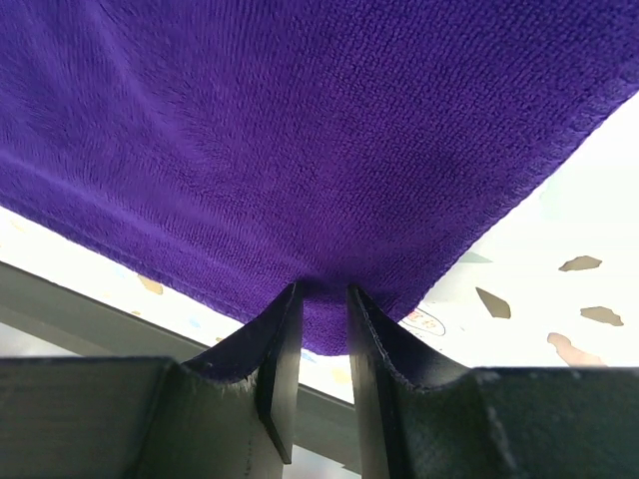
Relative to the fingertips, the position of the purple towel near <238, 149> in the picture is higher.
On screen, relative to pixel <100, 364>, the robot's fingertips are higher.
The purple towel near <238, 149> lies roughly 0.064 meters from the fingertips.
